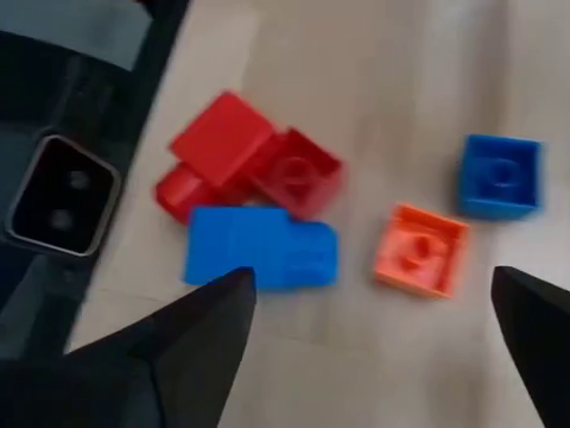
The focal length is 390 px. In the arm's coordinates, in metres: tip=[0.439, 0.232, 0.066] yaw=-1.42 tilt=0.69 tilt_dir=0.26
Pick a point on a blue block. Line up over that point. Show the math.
Blue block: pixel (260, 251)
Going straight down, the gripper lands at: (375, 304)
Error right in the image ~ -0.044 m
Error up in the image ~ 0.017 m
Image right, in the arm's axes = (cos(yaw), sin(yaw)) = (cos(-1.42), sin(-1.42)) = (0.150, -0.989)
Image up, in the arm's axes = (-sin(yaw), cos(yaw)) = (0.989, 0.150)
Move = error right * image right + error up * image up = -0.044 * (0.150, -0.989) + 0.017 * (0.989, 0.150) = (0.010, 0.046) m
Goal = tip + move = (0.439, 0.232) + (0.010, 0.046) = (0.449, 0.278) m
Length of the move = sqrt(0.010**2 + 0.046**2) = 0.047 m
Lined up before moving (within 0.02 m)? 0.047 >= 0.02, so no
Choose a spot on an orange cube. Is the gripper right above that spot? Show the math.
Orange cube: pixel (420, 251)
Going straight down, the gripper lands at: (375, 304)
Error right in the image ~ 0.019 m
Error up in the image ~ 0.020 m
Image right, in the arm's axes = (cos(yaw), sin(yaw)) = (cos(-1.42), sin(-1.42)) = (0.150, -0.989)
Image up, in the arm's axes = (-sin(yaw), cos(yaw)) = (0.989, 0.150)
Move = error right * image right + error up * image up = 0.019 * (0.150, -0.989) + 0.020 * (0.989, 0.150) = (0.023, -0.016) m
Goal = tip + move = (0.439, 0.232) + (0.023, -0.016) = (0.462, 0.216) m
Length of the move = sqrt(0.023**2 + (-0.016)**2) = 0.028 m
Lined up (within 0.02 m)? 0.028 >= 0.02, so no
